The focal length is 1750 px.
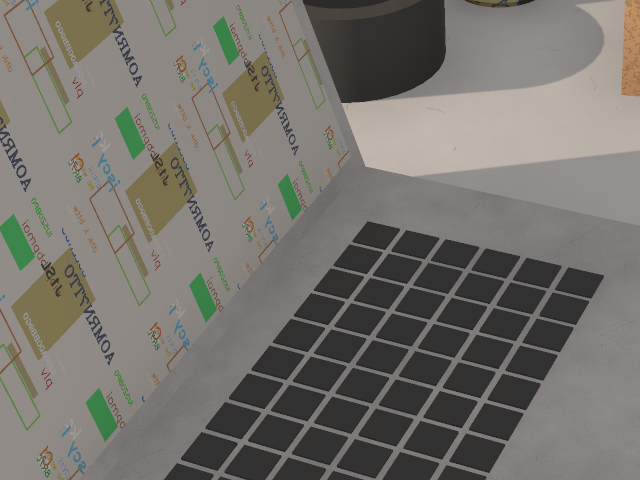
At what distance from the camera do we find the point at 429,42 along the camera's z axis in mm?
898

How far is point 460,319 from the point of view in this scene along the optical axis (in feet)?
2.378

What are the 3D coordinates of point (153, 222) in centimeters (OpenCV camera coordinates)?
(-6.6, -0.7, 69.3)

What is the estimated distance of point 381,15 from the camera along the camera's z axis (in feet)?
2.852

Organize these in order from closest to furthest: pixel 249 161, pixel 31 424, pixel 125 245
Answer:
pixel 31 424
pixel 125 245
pixel 249 161

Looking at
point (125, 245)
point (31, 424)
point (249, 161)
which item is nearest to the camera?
point (31, 424)

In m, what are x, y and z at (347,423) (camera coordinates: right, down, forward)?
(0.011, 0.071, 0.677)

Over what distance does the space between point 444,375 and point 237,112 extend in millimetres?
145

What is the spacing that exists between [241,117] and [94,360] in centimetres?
14.0

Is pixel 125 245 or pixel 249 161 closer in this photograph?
pixel 125 245

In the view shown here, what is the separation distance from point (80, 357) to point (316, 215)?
0.564 ft

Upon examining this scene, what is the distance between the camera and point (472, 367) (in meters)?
0.699

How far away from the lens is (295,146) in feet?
2.554

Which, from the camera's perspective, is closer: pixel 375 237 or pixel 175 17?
pixel 175 17

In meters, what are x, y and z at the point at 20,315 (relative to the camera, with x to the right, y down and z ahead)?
(-0.108, 0.027, 0.628)

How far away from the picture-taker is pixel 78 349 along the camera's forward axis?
25.70 inches

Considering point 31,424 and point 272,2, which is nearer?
point 31,424

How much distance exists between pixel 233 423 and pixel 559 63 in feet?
1.070

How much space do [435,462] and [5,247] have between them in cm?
17.8

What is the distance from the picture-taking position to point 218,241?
0.728 m

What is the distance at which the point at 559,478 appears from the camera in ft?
2.120

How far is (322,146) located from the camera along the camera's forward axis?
797mm

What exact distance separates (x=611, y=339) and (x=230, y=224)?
16.5cm
